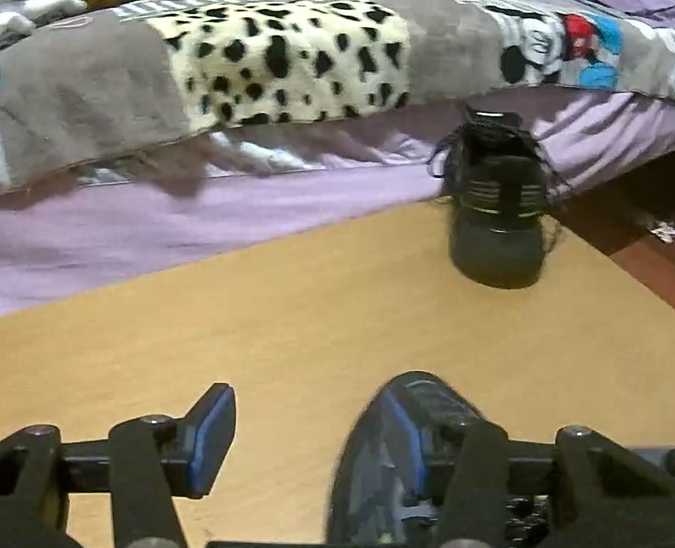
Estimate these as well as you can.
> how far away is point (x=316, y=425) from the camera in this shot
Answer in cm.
33.8 cm
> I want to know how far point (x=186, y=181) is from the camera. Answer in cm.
51.8 cm
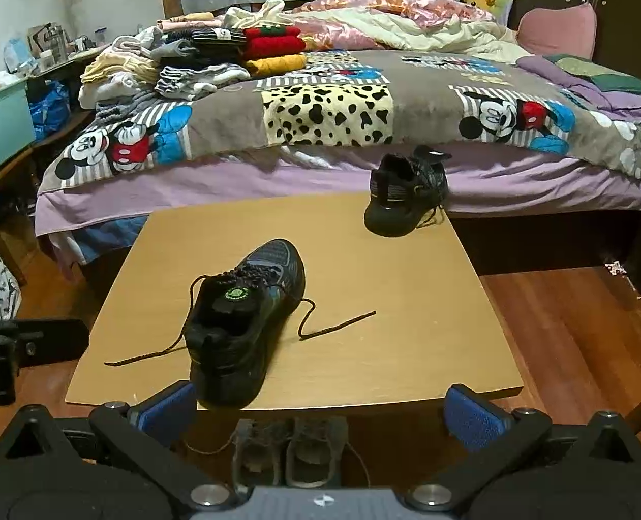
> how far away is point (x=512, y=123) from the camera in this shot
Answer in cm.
81.9 cm
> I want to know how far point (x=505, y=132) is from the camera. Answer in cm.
83.1 cm
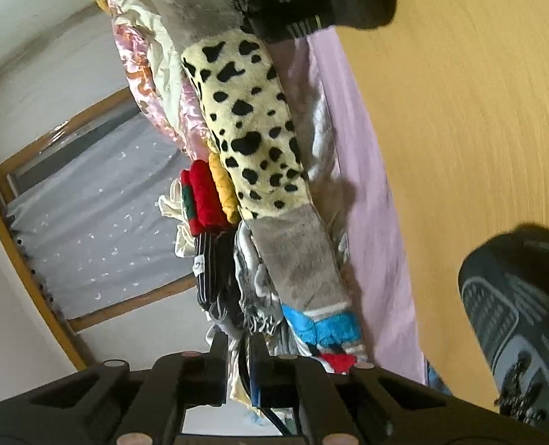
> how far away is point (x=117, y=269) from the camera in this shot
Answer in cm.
243.2 cm
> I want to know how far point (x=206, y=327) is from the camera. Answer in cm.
268.5 cm
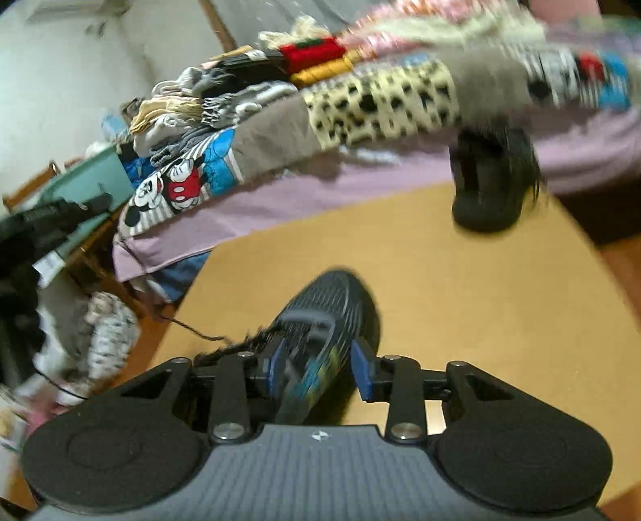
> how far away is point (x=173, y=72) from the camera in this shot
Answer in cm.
205.2 cm
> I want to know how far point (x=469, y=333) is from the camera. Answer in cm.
26.2 cm
